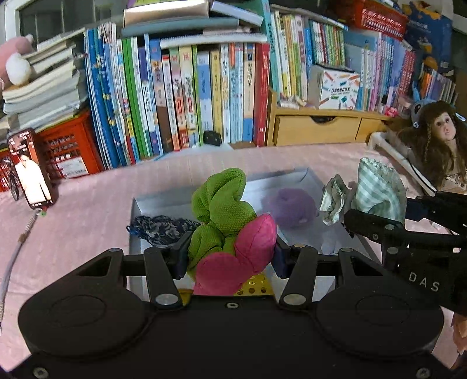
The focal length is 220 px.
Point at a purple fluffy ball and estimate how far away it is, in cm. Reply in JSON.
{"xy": [292, 208], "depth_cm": 30.3}
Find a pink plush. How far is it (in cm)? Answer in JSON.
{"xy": [221, 273], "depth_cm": 10.9}
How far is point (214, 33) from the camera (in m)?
0.340
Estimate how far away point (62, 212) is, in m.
0.318
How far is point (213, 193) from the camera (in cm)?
14.5
